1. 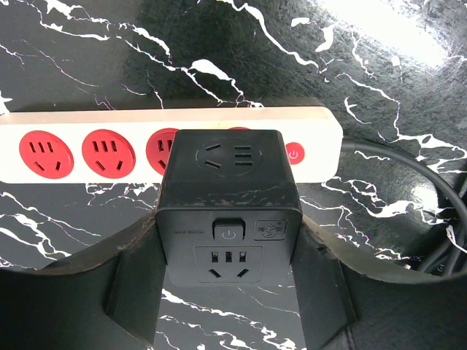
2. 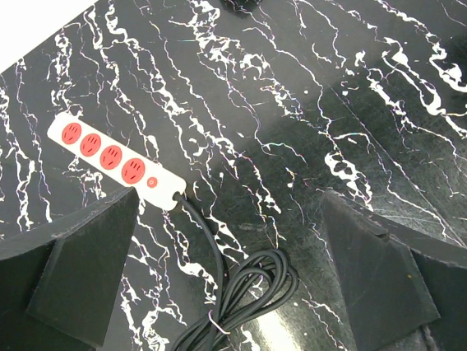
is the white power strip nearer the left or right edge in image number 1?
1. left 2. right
2.

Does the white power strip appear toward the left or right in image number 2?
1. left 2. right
1.

